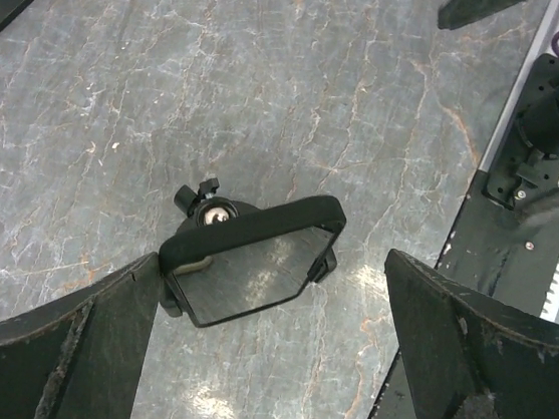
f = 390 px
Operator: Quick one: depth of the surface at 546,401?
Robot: 0.061 meters
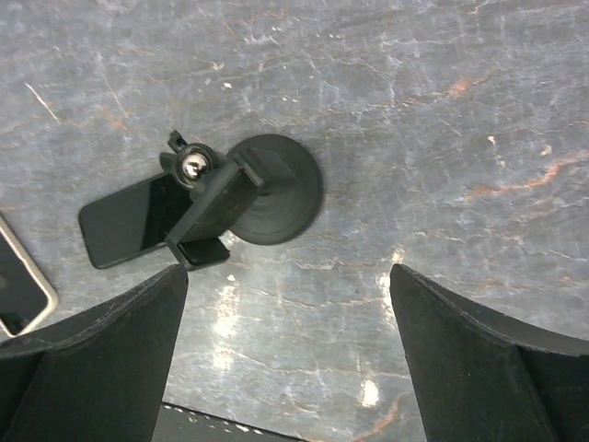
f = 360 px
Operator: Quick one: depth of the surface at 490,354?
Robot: 0.074 meters
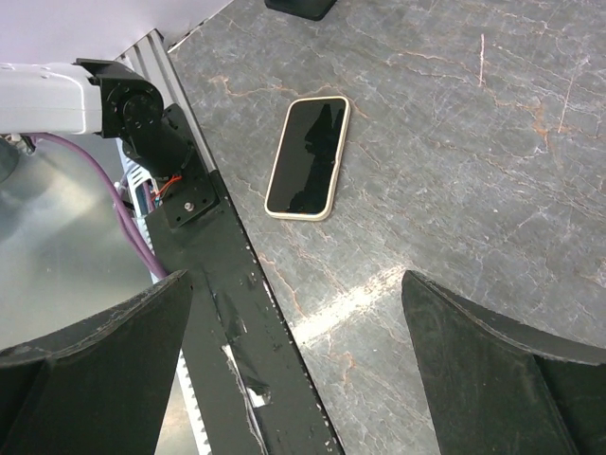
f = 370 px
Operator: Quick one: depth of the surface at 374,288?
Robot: 0.342 meters
